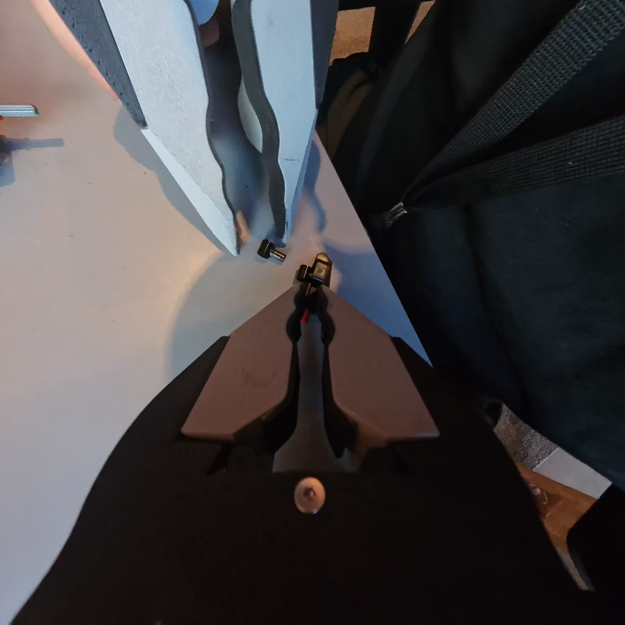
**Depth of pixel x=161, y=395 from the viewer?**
The depth is 7.3 centimetres.

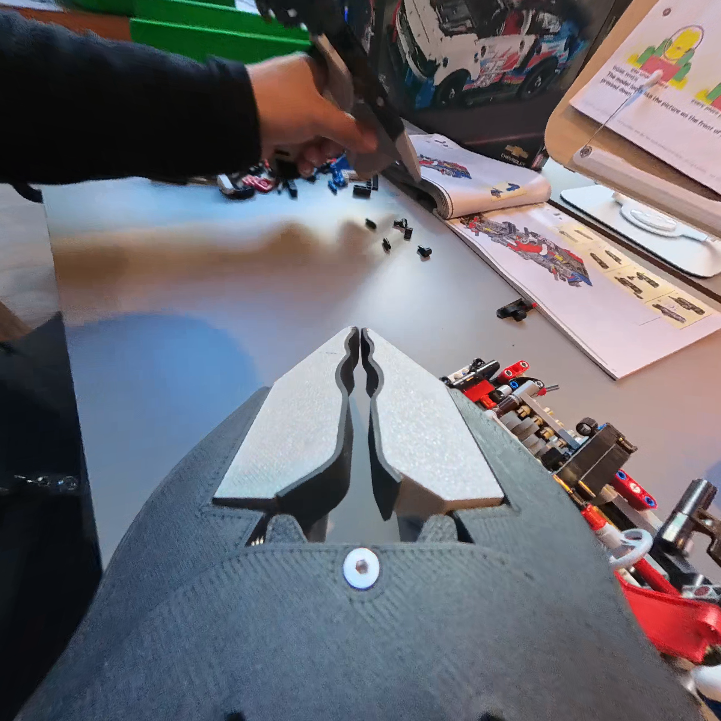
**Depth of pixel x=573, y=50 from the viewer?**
The depth is 40.7 centimetres.

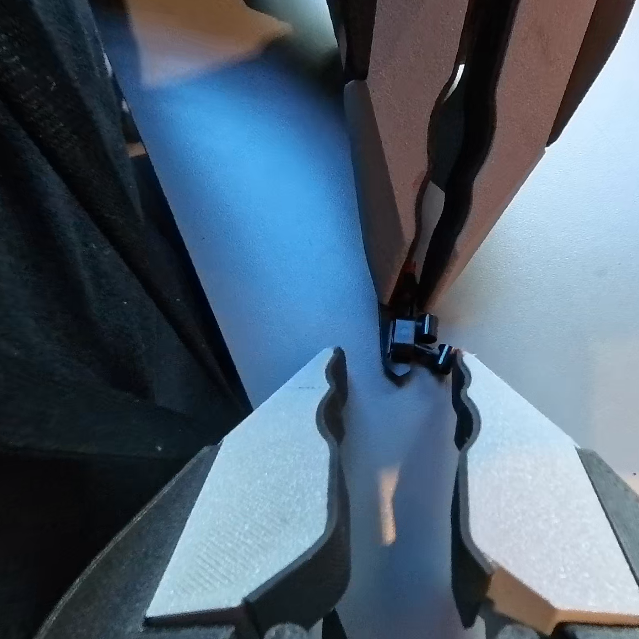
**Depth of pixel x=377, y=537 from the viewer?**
The depth is 12.9 centimetres.

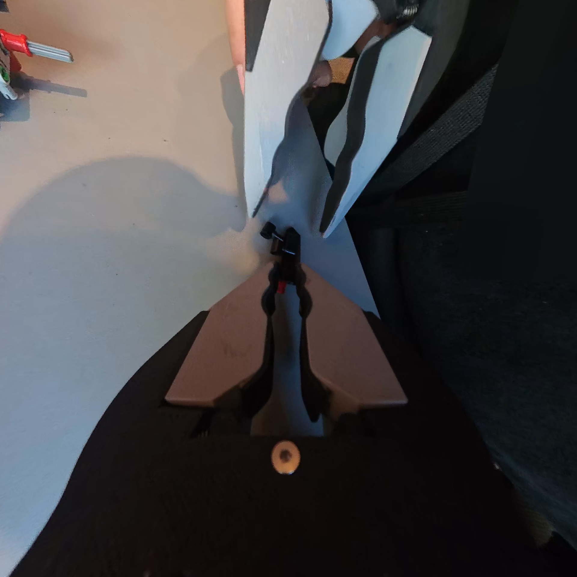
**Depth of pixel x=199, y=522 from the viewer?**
The depth is 4.2 centimetres.

